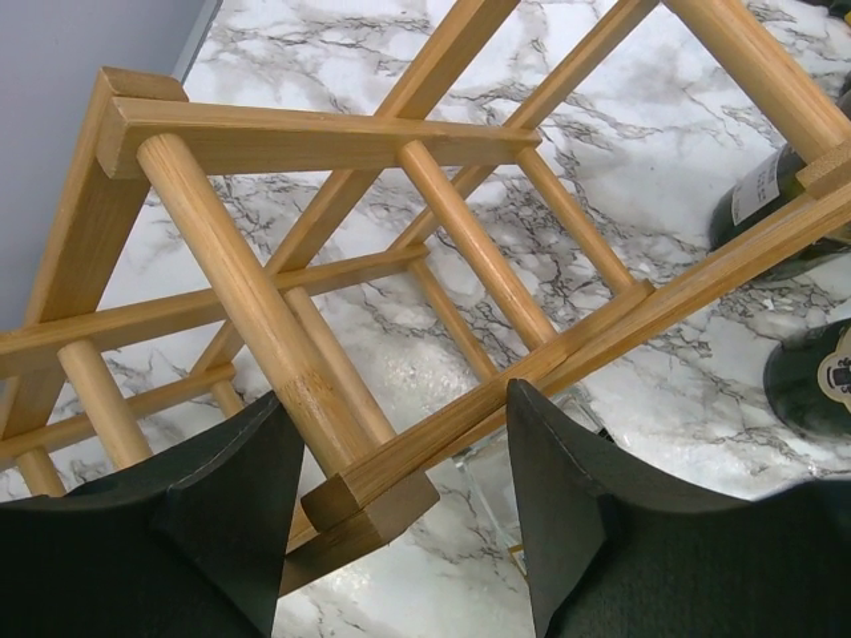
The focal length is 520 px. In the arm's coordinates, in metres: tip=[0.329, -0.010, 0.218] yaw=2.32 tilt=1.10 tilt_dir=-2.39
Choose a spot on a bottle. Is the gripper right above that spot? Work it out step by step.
Bottle: pixel (807, 368)
Going straight down, the gripper lands at: (421, 424)
Error right in the picture ≈ 0.230 m
Error up in the picture ≈ 0.027 m
Picture right, in the arm's axes = (cos(yaw), sin(yaw)) = (cos(2.32), sin(2.32)) = (-0.681, 0.732)
Picture up, in the arm's axes = (-sin(yaw), cos(yaw)) = (-0.732, -0.681)
Move = error right × picture right + error up × picture up = 0.230 × (-0.681, 0.732) + 0.027 × (-0.732, -0.681) = (-0.176, 0.150) m
Goal = tip + move = (0.329, -0.010) + (-0.176, 0.150) = (0.153, 0.140) m
Length of the move = √((-0.176)² + 0.150²) = 0.231 m
Lined up (within 0.02 m)? 0.231 ≥ 0.02, so no
